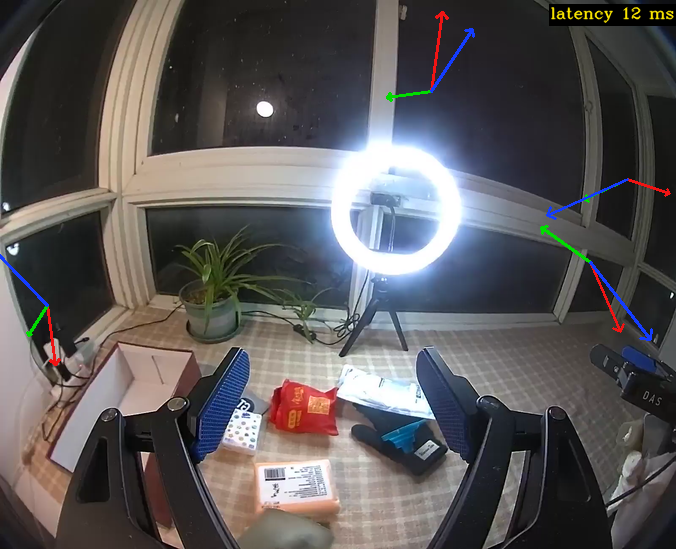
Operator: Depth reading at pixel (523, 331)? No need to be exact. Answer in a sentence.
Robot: Pixel (523, 331) appears at a camera distance of 732 millimeters.
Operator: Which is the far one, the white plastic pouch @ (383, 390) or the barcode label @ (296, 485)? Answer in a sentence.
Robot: In terms of distance to the camera, between the white plastic pouch @ (383, 390) and the barcode label @ (296, 485) the larger belongs to the white plastic pouch.
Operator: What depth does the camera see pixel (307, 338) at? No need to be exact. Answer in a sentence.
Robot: Relative to the camera, pixel (307, 338) sits at a depth of 627 millimeters.
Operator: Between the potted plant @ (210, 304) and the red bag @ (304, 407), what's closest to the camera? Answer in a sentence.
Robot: In this photo, of the potted plant @ (210, 304) and the red bag @ (304, 407), the one closer to the camera is the red bag.
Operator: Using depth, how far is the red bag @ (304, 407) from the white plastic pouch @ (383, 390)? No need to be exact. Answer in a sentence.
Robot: The direct distance between the red bag @ (304, 407) and the white plastic pouch @ (383, 390) works out to 155 millimeters.
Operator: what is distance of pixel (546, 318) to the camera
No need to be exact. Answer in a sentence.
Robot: The camera sees pixel (546, 318) at a depth of 797 millimeters.
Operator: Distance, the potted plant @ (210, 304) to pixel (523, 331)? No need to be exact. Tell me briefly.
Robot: Straight-line distance, the potted plant @ (210, 304) to pixel (523, 331): 971 millimeters.
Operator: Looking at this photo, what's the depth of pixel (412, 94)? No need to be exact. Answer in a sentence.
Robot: The estimated depth of pixel (412, 94) from the camera is 518 millimeters.
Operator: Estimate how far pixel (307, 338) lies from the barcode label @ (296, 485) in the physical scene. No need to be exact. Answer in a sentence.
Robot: The distance from the barcode label @ (296, 485) to pixel (307, 338) is 388 millimeters.
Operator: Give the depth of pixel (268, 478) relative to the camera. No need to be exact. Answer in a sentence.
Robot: The photo places pixel (268, 478) at a depth of 263 millimeters.
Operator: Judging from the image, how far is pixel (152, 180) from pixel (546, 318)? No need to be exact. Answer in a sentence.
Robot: The estimated distance from pixel (546, 318) to pixel (152, 180) is 1454 millimeters.
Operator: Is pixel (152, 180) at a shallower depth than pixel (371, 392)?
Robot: No
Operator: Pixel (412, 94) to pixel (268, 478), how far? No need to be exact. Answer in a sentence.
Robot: The estimated distance from pixel (268, 478) to pixel (412, 94) is 831 millimeters.
